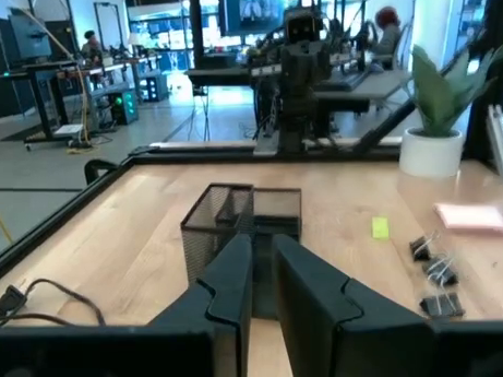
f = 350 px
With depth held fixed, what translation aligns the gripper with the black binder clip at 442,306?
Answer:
right by 19.5 centimeters / down by 16.7 centimeters
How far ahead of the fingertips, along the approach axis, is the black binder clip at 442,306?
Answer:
~17.7 centimeters
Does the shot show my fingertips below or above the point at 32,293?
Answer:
above
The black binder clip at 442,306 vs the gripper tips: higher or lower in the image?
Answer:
lower
